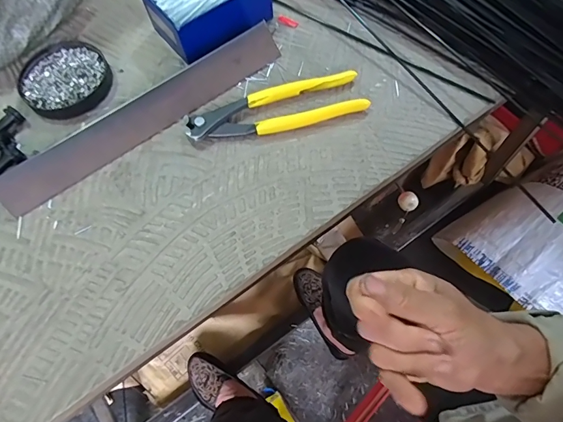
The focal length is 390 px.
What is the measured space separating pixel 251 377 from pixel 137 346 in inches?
31.67

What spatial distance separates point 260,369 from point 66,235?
810 millimetres

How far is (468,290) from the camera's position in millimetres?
1094

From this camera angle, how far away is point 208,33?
1.296 ft

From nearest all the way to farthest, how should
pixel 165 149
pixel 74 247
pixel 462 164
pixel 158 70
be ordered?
pixel 74 247, pixel 165 149, pixel 158 70, pixel 462 164

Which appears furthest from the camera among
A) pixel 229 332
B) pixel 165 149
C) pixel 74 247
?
pixel 229 332

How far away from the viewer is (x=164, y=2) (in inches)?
14.98

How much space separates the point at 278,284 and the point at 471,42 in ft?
2.414

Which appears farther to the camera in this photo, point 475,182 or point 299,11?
point 475,182

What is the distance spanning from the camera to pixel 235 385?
2.734 ft

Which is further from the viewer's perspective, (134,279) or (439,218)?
(439,218)

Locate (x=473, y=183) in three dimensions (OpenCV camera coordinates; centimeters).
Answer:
(51.4, -7.3, 104.3)

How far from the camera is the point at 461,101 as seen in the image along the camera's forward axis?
36.0 centimetres

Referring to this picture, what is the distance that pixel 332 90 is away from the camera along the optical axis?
1.236ft

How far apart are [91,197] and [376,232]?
0.945 metres

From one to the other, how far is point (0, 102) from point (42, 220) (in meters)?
0.154

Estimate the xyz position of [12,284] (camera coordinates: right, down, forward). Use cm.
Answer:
(-21.3, 5.8, 31.0)

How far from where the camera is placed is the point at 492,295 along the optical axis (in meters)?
1.060

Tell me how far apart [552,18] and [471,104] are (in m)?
0.098

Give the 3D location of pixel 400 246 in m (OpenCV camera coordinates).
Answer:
(0.308, 0.092, 1.002)

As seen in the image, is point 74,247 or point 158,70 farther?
point 158,70

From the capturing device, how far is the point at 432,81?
372mm

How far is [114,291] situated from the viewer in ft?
0.993
